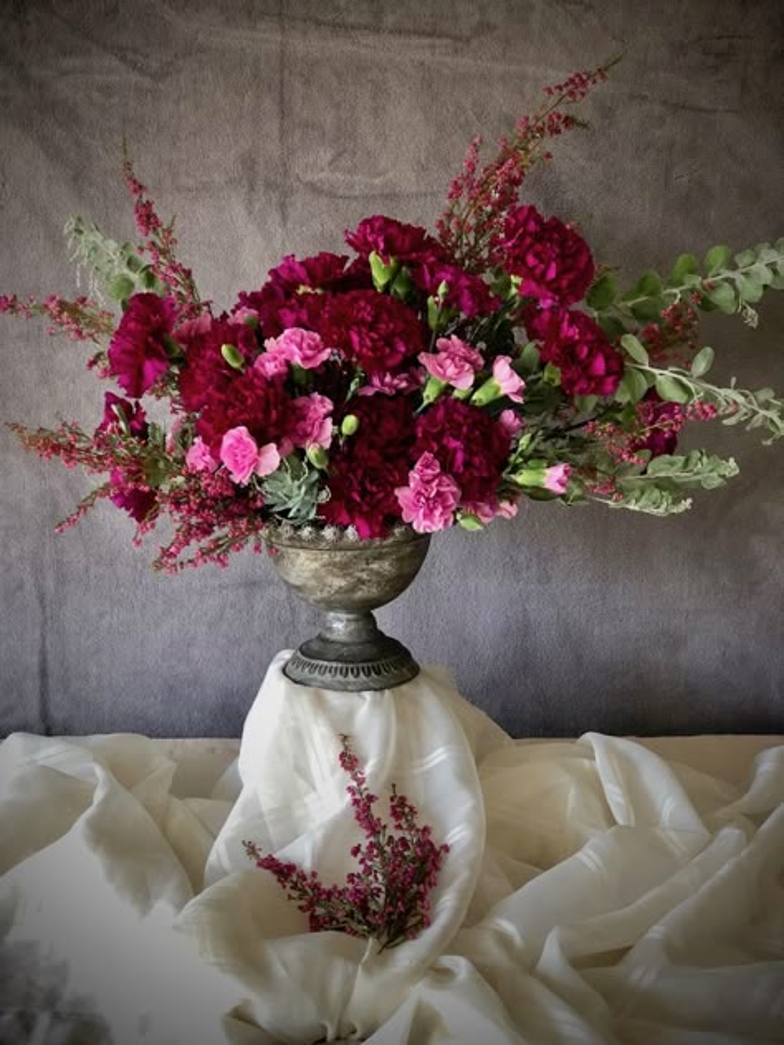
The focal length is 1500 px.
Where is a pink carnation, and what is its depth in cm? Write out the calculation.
Pixel: (429, 496)
Endpoints: (427, 453), (429, 533)
Span in the image = sqrt((429 - 427)^2 + (533 - 453)^2) = 80 px
Actual span: about 5.8 cm
Depth = focal length * actual span / span in the image = 1500 * 5.8 / 80 = 108.8 cm
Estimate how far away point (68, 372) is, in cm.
149.5
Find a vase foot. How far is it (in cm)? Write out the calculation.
Pixel: (351, 663)
Endpoints: (283, 668), (417, 665)
Span in the image = sqrt((417 - 283)^2 + (668 - 665)^2) = 134 px
Actual span: about 10.9 cm
Depth = focal length * actual span / span in the image = 1500 * 10.9 / 134 = 122.0 cm
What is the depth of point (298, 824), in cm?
118.9
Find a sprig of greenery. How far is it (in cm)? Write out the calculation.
Pixel: (108, 262)
Endpoints: (65, 225), (162, 293)
Span in the image = sqrt((162 - 65)^2 + (293 - 225)^2) = 118 px
Actual span: about 9.7 cm
Depth = focal length * actual span / span in the image = 1500 * 9.7 / 118 = 123.3 cm
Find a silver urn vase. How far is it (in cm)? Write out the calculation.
Pixel: (348, 602)
Endpoints: (336, 528), (361, 688)
Span in the image = sqrt((361 - 336)^2 + (688 - 528)^2) = 162 px
Actual span: about 12.9 cm
Depth = focal length * actual span / span in the image = 1500 * 12.9 / 162 = 119.4 cm
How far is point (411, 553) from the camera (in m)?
1.19
